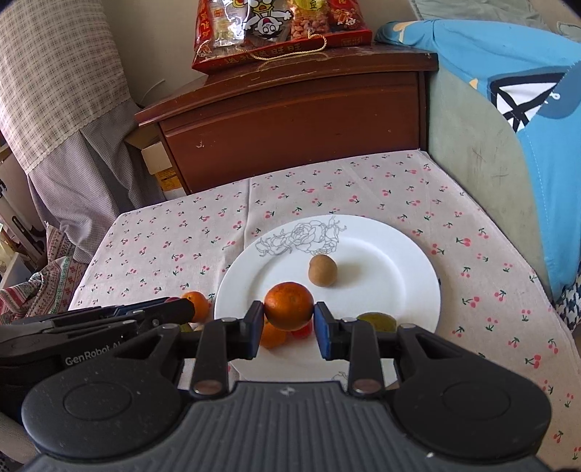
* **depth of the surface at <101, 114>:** 47.8cm
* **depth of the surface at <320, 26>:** 41.1cm
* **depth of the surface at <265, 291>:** 26.0cm
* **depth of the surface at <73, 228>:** 50.7cm
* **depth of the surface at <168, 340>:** 7.7cm
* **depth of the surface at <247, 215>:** 36.3cm
